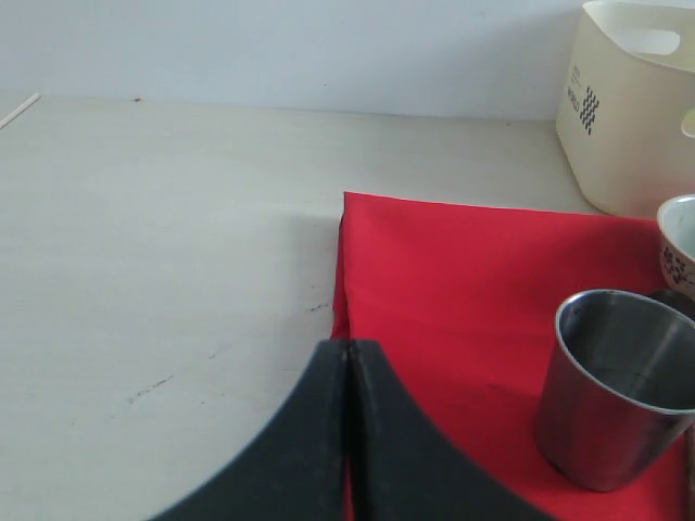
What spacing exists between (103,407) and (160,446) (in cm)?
4.5

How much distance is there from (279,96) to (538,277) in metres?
0.387

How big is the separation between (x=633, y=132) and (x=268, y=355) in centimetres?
35.4

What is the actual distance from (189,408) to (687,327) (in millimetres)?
268

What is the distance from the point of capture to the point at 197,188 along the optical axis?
49.9 centimetres

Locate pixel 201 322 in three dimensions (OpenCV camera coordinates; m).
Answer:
(-0.098, 0.059, 0.363)

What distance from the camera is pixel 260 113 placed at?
2.106 ft

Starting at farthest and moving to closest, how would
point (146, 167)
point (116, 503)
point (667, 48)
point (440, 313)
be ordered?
1. point (667, 48)
2. point (146, 167)
3. point (440, 313)
4. point (116, 503)

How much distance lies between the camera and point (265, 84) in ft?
2.093

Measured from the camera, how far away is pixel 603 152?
1.613ft

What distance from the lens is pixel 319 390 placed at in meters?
0.092

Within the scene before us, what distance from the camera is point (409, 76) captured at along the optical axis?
632mm

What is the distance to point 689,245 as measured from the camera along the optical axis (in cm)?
37.7

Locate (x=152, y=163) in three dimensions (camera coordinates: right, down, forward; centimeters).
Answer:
(-19.2, -7.3, 53.3)

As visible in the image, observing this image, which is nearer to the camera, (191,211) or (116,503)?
(116,503)

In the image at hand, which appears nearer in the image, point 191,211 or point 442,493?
point 442,493

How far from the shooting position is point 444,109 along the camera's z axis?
2.152 ft

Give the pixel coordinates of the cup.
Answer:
(621, 384)
